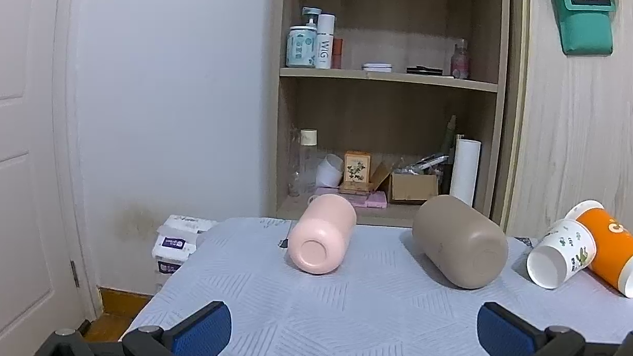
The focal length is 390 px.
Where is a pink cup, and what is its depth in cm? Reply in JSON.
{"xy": [318, 240], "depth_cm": 37.2}
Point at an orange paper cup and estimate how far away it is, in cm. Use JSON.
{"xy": [622, 261], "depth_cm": 36.2}
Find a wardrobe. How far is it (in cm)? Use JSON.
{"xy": [590, 128], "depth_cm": 68.4}
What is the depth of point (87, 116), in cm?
110.8
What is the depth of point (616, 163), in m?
0.70
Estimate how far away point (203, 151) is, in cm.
114.8
